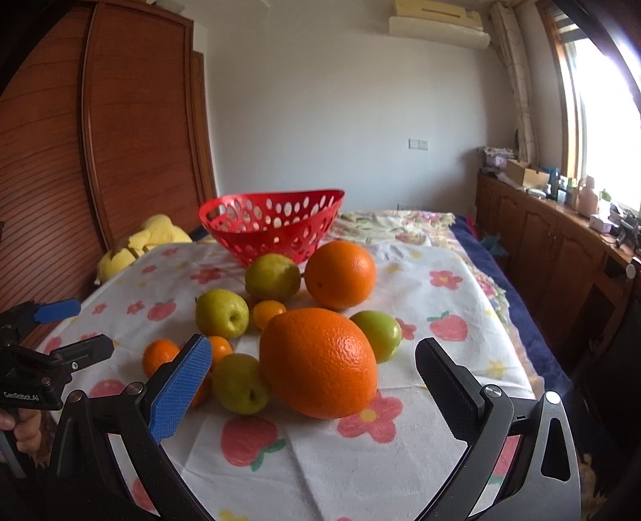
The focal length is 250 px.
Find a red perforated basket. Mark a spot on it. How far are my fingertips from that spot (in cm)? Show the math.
Where the fingertips would meet: at (315, 333), depth ≈ 12.9 cm
Red perforated basket: at (277, 219), depth ≈ 49.6 cm
Ahead = object depth - fingertip depth = 49.6 - 12.9 = 36.7 cm
Right of the fingertips ≈ -7.6 cm
Down from the fingertips ≈ -12.9 cm
Total distance = √(ahead² + right² + down²) = √(36.7² + (-7.6)² + (-12.9)²) = 39.6 cm
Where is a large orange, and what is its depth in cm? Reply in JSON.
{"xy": [317, 360], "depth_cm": 13.7}
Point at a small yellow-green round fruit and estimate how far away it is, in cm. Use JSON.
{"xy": [272, 277], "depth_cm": 28.2}
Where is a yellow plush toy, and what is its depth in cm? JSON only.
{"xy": [159, 230], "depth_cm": 73.4}
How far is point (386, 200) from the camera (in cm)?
209.9
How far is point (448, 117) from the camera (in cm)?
159.2
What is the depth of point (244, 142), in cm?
206.6
